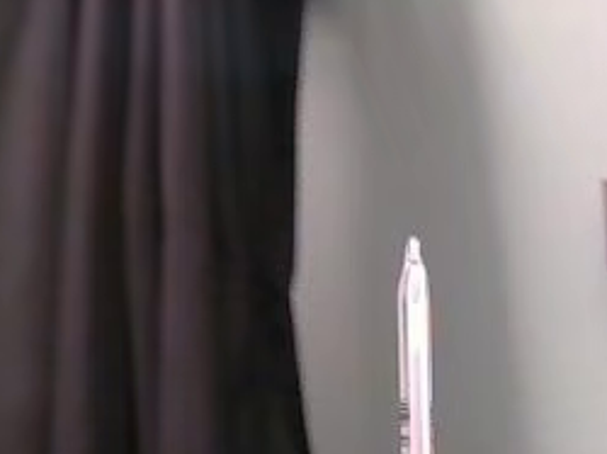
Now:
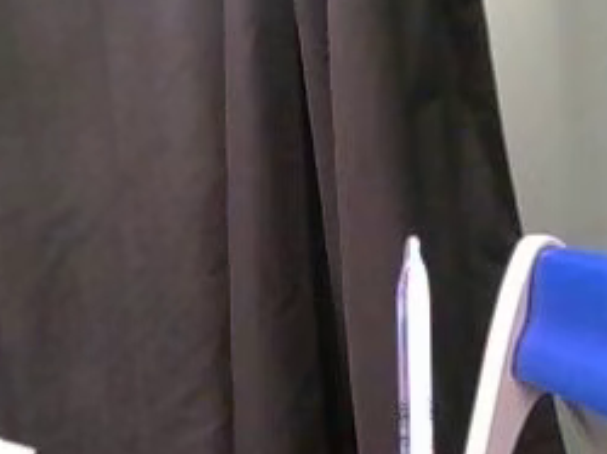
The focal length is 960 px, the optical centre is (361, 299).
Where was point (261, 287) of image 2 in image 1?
out of view
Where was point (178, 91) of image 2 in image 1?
[9, 360]
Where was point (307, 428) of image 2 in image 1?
out of view
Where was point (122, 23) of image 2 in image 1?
out of view
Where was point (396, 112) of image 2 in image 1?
[217, 407]
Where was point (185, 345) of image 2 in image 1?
out of view
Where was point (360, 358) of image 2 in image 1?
out of view
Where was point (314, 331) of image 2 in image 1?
out of view
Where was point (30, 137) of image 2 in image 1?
out of view
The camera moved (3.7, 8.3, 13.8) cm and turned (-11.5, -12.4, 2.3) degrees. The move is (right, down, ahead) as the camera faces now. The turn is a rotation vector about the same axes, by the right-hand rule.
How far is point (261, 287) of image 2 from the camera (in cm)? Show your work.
In image 1: out of view, so can't triangulate
Depth ≈ 101.5 cm
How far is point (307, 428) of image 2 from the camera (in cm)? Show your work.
In image 1: out of view, so can't triangulate
Depth ≈ 103.7 cm
